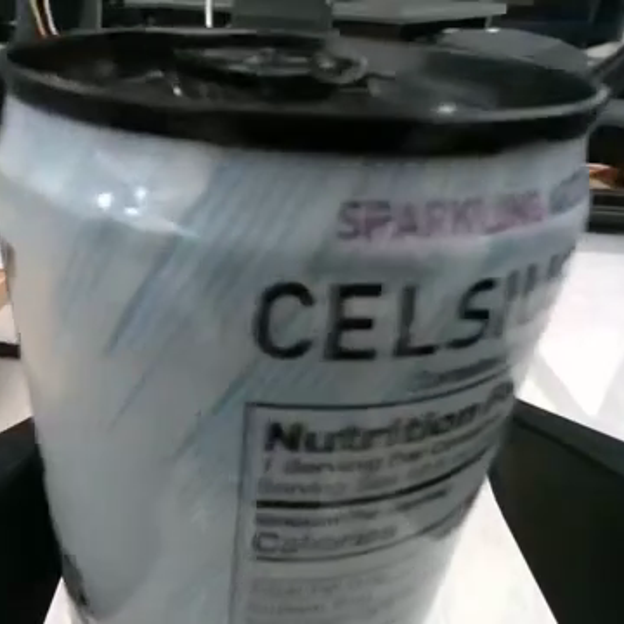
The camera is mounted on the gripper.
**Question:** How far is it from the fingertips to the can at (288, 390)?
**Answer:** Something like 6 centimetres.

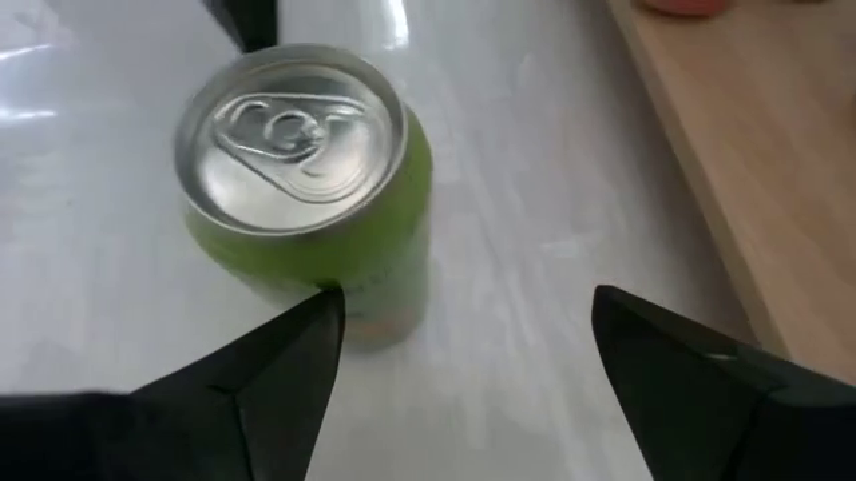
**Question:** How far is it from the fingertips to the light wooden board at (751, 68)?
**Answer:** Something like 21 centimetres.

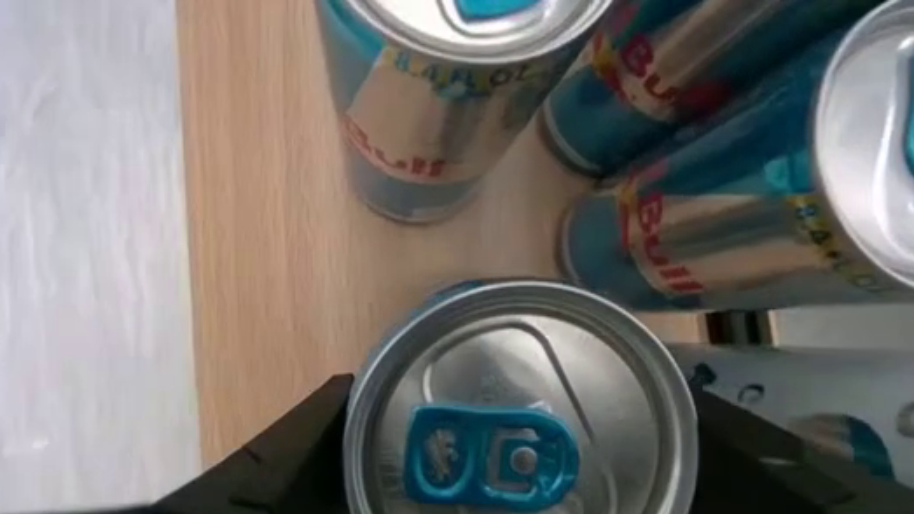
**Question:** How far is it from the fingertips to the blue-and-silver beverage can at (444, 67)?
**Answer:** Something like 6 centimetres.

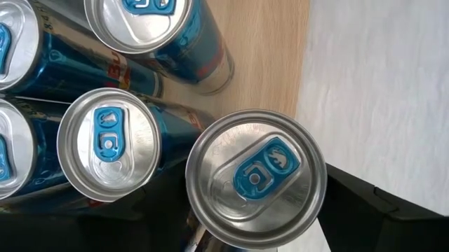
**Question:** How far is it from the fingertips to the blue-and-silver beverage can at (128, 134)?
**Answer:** Something like 6 centimetres.

